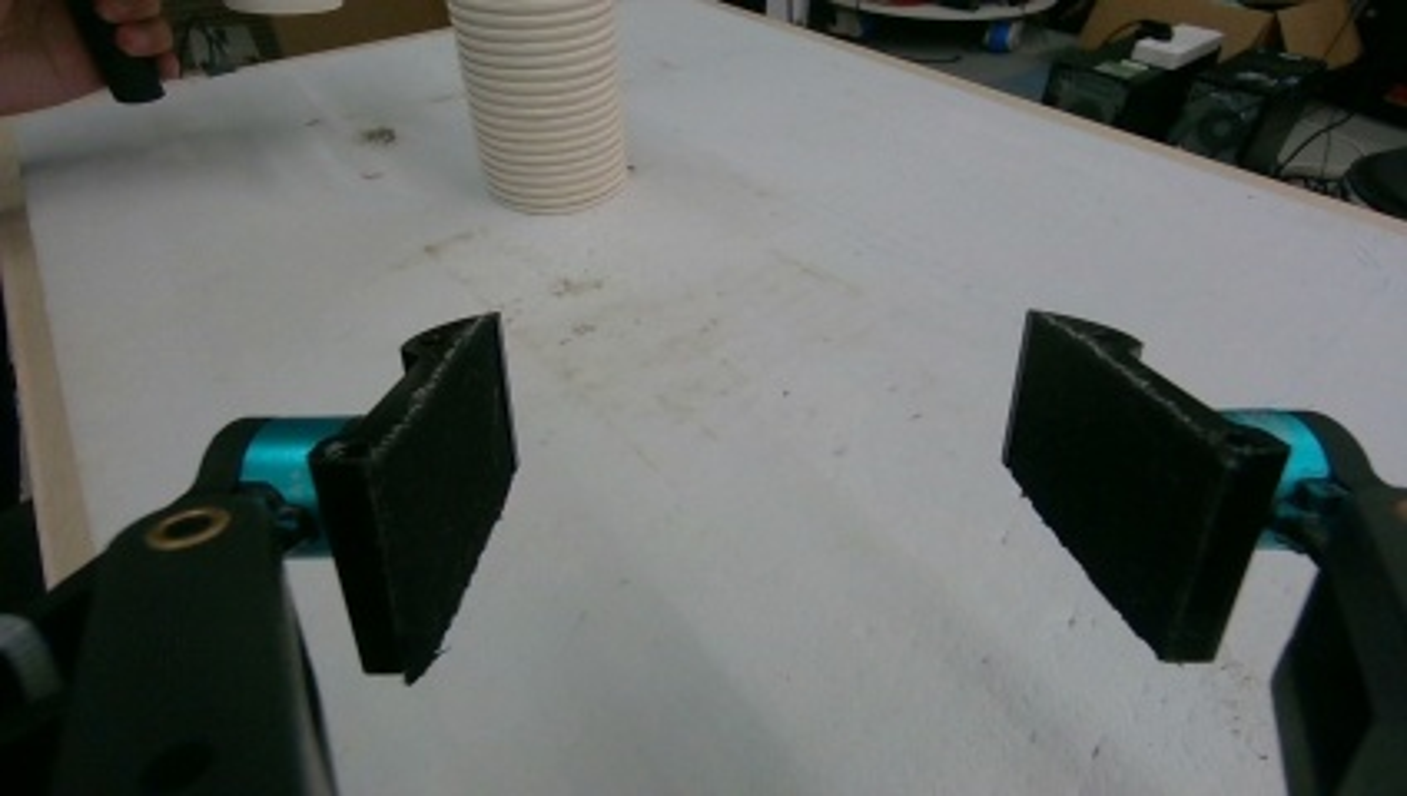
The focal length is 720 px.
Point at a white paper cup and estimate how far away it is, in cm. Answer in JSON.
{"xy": [535, 44], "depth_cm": 29.9}
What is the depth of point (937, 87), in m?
0.481
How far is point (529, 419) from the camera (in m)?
0.241
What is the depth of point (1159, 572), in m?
0.078
